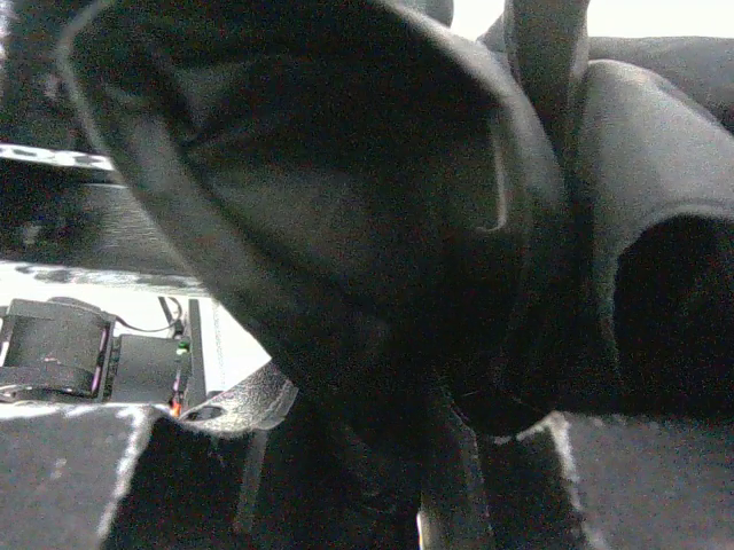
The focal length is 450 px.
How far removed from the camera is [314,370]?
0.083 meters

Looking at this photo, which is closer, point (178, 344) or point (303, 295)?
point (303, 295)

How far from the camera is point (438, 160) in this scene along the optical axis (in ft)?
0.275

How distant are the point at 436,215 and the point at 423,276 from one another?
0.040 ft

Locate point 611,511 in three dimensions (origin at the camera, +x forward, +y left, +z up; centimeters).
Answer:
(3.0, -1.6, -1.6)

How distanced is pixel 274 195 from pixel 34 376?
1.196 feet

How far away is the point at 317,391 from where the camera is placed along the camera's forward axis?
0.281 feet

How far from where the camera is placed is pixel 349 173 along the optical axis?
0.083 m

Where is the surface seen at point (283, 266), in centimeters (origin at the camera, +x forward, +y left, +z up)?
(8.0, 1.6, 0.2)

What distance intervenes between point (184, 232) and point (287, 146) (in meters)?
0.023

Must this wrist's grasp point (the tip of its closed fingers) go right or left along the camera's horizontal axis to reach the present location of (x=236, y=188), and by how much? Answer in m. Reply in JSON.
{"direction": "left", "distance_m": 0.022}

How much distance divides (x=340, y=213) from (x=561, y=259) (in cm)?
4.0

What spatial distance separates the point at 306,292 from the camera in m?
0.082

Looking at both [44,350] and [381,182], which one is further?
[44,350]

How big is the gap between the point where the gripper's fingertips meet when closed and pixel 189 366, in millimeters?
311

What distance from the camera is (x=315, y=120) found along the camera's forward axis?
80 millimetres

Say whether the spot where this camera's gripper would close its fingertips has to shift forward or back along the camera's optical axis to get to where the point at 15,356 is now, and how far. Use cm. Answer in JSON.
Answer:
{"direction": "forward", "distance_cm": 19.0}

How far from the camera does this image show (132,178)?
0.225 feet

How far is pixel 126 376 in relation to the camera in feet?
1.255

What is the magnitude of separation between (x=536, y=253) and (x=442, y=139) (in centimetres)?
2.7

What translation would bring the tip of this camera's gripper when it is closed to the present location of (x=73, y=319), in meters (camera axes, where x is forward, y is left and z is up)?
(0.211, 0.241, -0.017)

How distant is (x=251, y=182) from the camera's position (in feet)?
0.254

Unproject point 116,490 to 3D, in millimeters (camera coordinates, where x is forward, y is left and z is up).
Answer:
(31, 18, -15)

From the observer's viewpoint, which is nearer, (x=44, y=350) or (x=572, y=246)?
(x=572, y=246)
